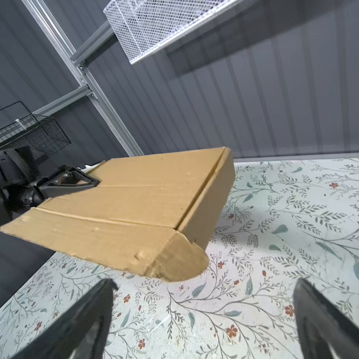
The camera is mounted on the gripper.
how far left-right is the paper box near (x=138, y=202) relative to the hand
left by 77 millimetres

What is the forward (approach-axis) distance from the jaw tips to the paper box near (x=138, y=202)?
146 millimetres

